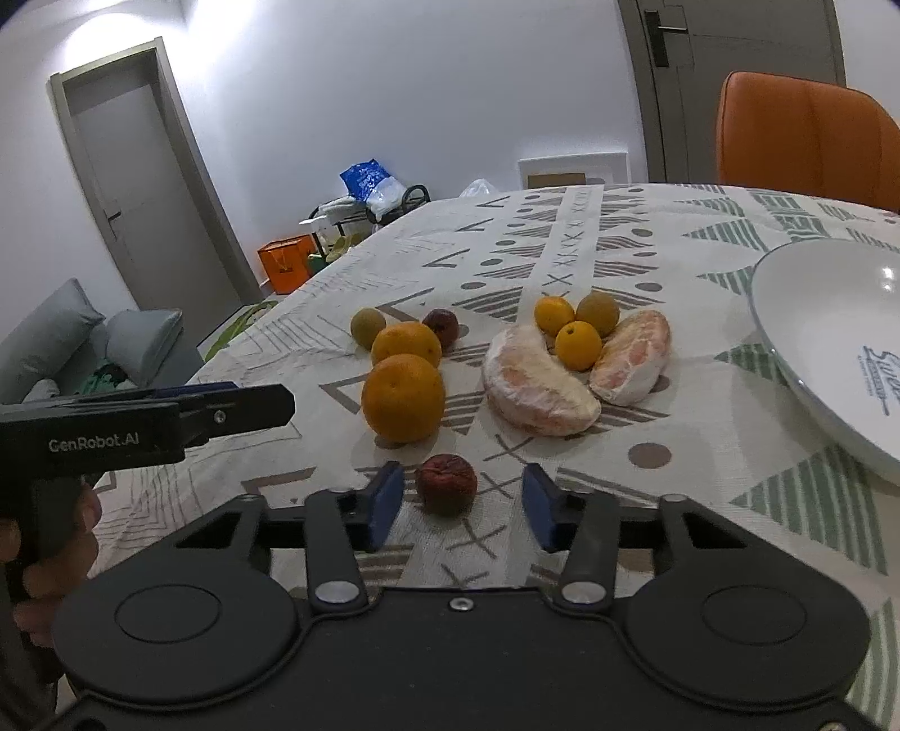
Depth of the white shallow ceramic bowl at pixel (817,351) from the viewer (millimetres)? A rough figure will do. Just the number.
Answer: 165
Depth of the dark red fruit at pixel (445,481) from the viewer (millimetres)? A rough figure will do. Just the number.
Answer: 161
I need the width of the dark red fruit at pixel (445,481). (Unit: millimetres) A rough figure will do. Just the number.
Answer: 24
